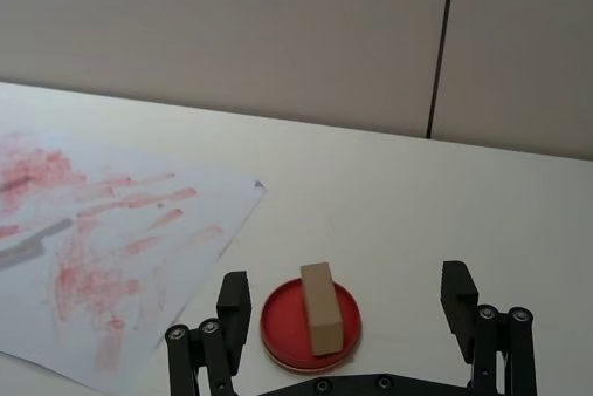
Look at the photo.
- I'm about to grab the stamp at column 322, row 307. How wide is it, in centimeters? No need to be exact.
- 2 centimeters or so.
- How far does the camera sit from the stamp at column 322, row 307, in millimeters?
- About 264 millimeters from the camera.
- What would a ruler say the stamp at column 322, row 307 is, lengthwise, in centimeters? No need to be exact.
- It's about 5 centimeters long.
